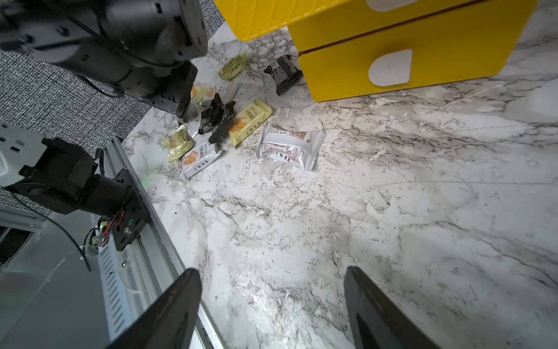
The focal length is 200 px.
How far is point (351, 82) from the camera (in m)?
0.236
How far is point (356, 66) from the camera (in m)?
0.216
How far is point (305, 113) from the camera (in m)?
0.295
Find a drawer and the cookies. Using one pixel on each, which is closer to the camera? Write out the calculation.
Drawer: at (452, 45), depth ≈ 17.8 cm
Cookies: at (250, 121), depth ≈ 32.1 cm
Comparison: 17.8 < 32.1
Closer to the camera: drawer
